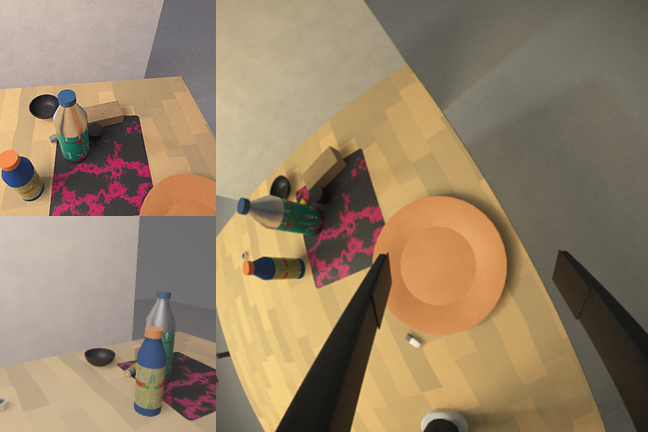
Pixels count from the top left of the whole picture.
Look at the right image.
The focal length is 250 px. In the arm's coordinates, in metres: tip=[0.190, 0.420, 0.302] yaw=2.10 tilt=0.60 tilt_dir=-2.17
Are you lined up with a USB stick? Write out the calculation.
USB stick: pixel (413, 340)
Where the gripper would land if lowered straight down: (502, 259)
Error right in the picture ~ -0.158 m
Error up in the picture ~ -0.149 m
Picture right, in the arm's axes = (cos(yaw), sin(yaw)) = (cos(2.10), sin(2.10)) = (-0.505, 0.863)
Picture up, in the arm's axes = (-sin(yaw), cos(yaw)) = (-0.863, -0.505)
Move = error right * picture right + error up * picture up = -0.158 * (-0.505, 0.863) + (-0.149) * (-0.863, -0.505) = (0.208, -0.061) m
New position = tip + move = (0.190, 0.420) + (0.208, -0.061) = (0.398, 0.359) m
Length of the move = sqrt(0.208**2 + (-0.061)**2) = 0.217 m
Lined up (within 0.02 m)? 0.217 >= 0.02, so no
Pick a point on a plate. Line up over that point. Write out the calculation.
Plate: pixel (442, 265)
Where the gripper would land if lowered straight down: (502, 259)
Error right in the picture ~ -0.104 m
Error up in the picture ~ -0.008 m
Picture right, in the arm's axes = (cos(yaw), sin(yaw)) = (cos(2.10), sin(2.10)) = (-0.505, 0.863)
Picture up, in the arm's axes = (-sin(yaw), cos(yaw)) = (-0.863, -0.505)
Move = error right * picture right + error up * picture up = -0.104 * (-0.505, 0.863) + (-0.008) * (-0.863, -0.505) = (0.059, -0.086) m
New position = tip + move = (0.190, 0.420) + (0.059, -0.086) = (0.249, 0.334) m
Length of the move = sqrt(0.059**2 + (-0.086)**2) = 0.104 m
Lined up before the move (within 0.02 m)? 0.104 >= 0.02, so no
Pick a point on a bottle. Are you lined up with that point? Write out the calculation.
Bottle: pixel (283, 214)
Where the gripper would land if lowered straight down: (502, 259)
Error right in the picture ~ -0.379 m
Error up in the picture ~ 0.078 m
Picture right, in the arm's axes = (cos(yaw), sin(yaw)) = (cos(2.10), sin(2.10)) = (-0.505, 0.863)
Picture up, in the arm's axes = (-sin(yaw), cos(yaw)) = (-0.863, -0.505)
Move = error right * picture right + error up * picture up = -0.379 * (-0.505, 0.863) + 0.078 * (-0.863, -0.505) = (0.124, -0.366) m
New position = tip + move = (0.190, 0.420) + (0.124, -0.366) = (0.314, 0.054) m
Length of the move = sqrt(0.124**2 + (-0.366)**2) = 0.386 m
Lined up (within 0.02 m)? 0.386 >= 0.02, so no
